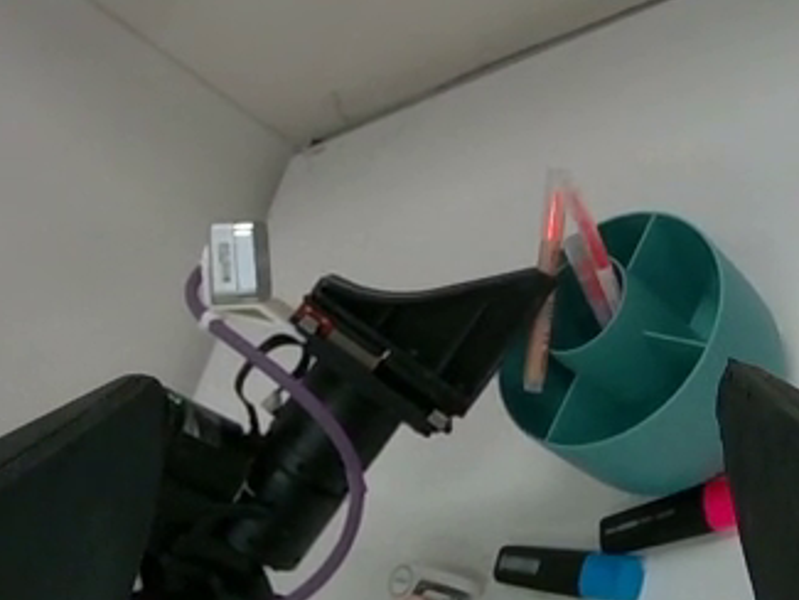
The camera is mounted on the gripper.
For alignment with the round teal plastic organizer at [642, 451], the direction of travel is right.
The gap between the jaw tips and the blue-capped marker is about four hundred twenty-eight millimetres.
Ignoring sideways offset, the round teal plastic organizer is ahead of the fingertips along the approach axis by one hundred sixty-nine millimetres.
